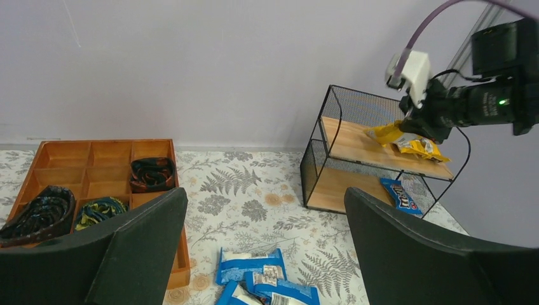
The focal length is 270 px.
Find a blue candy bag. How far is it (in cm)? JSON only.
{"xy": [236, 263], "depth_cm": 47.8}
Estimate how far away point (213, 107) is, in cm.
68.7
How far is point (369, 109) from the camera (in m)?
0.66
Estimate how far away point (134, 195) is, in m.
0.51
